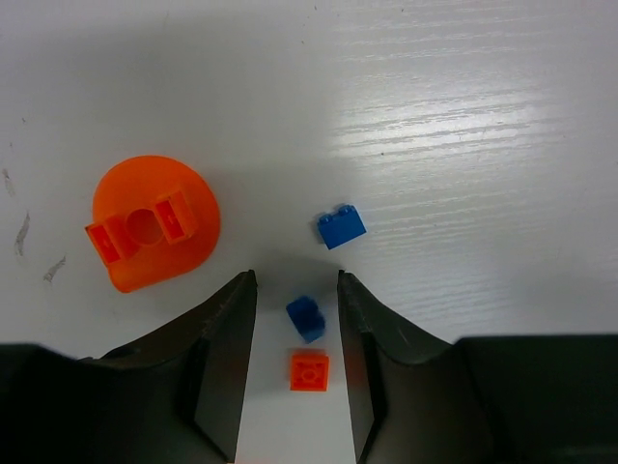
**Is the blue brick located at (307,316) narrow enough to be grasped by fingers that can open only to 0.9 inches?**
yes

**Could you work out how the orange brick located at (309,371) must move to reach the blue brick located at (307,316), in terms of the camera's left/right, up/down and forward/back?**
left: 0.0 inches / up: 1.0 inches / back: 0.5 inches

